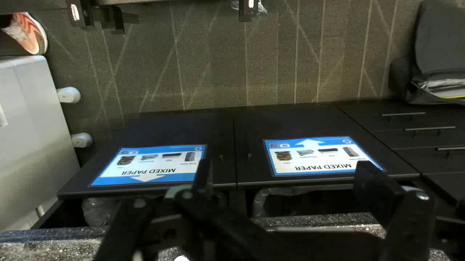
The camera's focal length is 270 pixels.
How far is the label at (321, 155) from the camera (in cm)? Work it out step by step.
Real span ≈ 27.3 cm
Edge pixels: (269, 158), (366, 153)
Span in pixels = √((366 - 269)² + (158 - 153)²) = 97 px
Distance from the camera = focal length · real span / span in pixels = 270 · 27.3 / 97 = 76.0 cm
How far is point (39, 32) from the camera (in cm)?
110.6
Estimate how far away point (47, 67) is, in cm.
115.8
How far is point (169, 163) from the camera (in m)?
0.758
